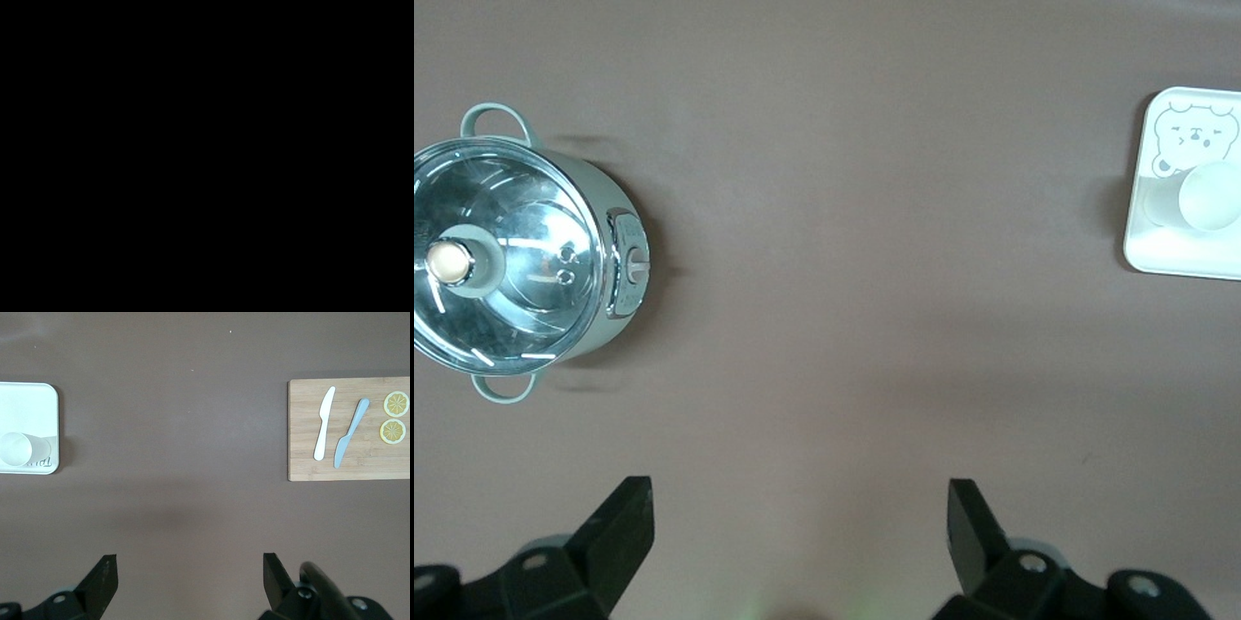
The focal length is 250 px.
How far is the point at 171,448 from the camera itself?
1.988 ft

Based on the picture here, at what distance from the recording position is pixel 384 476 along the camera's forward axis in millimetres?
596

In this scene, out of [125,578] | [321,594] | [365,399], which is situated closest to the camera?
[321,594]

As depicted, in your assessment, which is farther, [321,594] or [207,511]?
[207,511]

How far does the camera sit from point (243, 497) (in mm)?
613

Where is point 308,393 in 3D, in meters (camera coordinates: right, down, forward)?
(0.240, -0.172, 0.581)

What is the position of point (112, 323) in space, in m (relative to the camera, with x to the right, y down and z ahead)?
(-0.226, -0.343, 0.586)

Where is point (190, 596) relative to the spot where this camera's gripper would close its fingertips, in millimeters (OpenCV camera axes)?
(-30, 271, 469)

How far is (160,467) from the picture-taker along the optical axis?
60.9cm

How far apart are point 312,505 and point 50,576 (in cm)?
69.2

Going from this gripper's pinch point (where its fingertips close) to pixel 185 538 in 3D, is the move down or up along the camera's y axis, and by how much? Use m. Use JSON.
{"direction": "down", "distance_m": 0.119}

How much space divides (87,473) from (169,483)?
0.680 feet

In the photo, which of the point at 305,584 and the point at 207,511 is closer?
the point at 305,584

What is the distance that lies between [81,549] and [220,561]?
35.5 cm

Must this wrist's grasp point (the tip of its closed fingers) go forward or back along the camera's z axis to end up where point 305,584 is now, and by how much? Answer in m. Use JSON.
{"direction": "back", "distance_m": 0.049}

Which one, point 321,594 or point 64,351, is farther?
point 64,351

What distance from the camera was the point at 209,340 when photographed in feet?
1.92

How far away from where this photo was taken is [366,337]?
58.1cm

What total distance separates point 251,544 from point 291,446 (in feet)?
0.85

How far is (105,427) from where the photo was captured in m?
0.60

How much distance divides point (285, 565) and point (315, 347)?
21.11 inches

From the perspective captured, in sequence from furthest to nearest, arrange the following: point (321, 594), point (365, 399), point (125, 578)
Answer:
point (125, 578) > point (365, 399) > point (321, 594)

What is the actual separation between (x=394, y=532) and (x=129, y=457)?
685 mm

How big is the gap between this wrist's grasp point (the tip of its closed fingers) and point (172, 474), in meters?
0.46

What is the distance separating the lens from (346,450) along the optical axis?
590 mm

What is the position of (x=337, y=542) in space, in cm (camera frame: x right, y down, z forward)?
(32.9, 18.8, 61.8)

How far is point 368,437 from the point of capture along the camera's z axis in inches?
23.15
